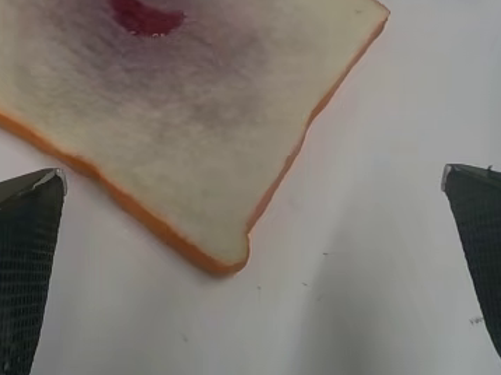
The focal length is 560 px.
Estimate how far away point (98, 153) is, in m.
0.14
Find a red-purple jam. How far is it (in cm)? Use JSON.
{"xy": [140, 18], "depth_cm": 16.3}
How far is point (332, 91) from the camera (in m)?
0.16
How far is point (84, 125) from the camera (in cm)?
13.8
